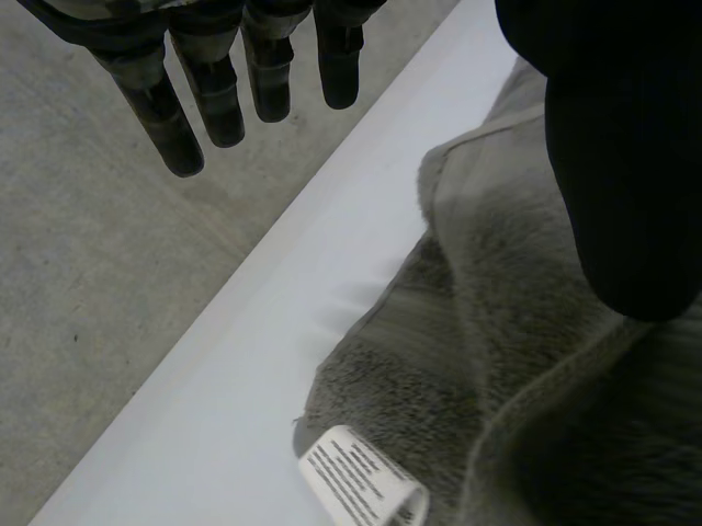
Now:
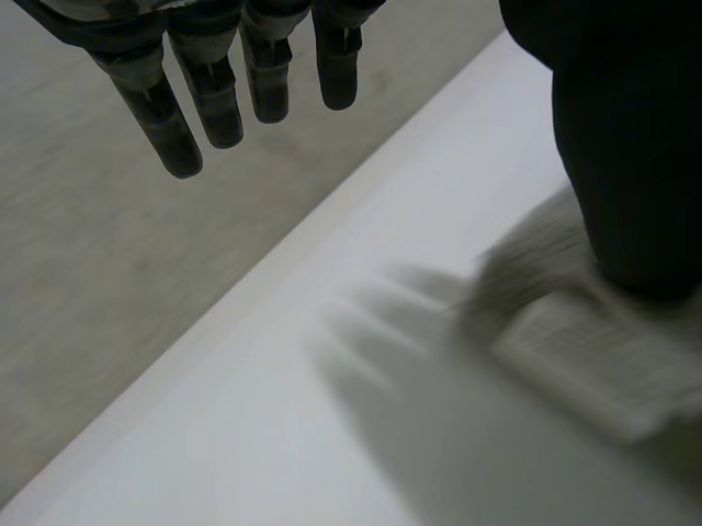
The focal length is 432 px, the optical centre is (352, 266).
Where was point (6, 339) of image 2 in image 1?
out of view
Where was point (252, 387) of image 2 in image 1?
[205, 451]
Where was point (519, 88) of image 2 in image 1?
[424, 123]
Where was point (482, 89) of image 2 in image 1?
[392, 124]
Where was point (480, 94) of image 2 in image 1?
[392, 129]
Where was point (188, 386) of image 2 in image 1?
[139, 458]
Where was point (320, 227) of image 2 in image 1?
[257, 272]
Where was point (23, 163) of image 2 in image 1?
out of view
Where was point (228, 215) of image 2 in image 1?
[163, 271]
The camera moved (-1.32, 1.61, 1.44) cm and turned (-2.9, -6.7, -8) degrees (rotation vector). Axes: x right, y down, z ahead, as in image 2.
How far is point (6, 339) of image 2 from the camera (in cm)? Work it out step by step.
Same point in image 1: out of view, so can't triangulate
Depth ~ 50.6 cm
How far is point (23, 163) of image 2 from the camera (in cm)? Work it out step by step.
Same point in image 1: out of view, so can't triangulate
Depth ~ 48.7 cm
